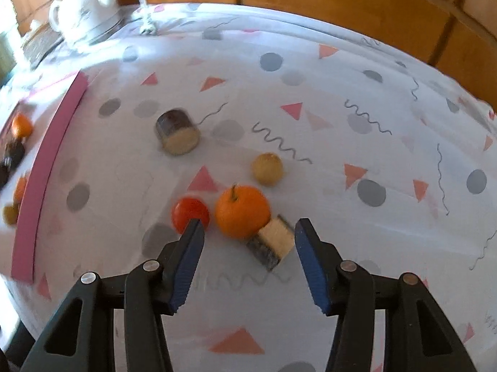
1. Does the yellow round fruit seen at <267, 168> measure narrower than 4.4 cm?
yes
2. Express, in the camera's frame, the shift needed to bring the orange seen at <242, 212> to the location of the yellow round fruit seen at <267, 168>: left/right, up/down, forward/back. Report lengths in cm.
right 1.9 cm, up 2.7 cm, forward 3.5 cm
